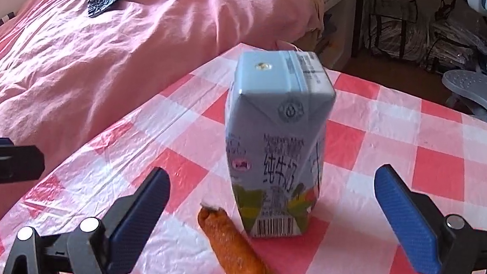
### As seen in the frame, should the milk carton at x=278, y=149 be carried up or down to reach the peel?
down

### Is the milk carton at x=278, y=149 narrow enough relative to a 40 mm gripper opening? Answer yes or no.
No.

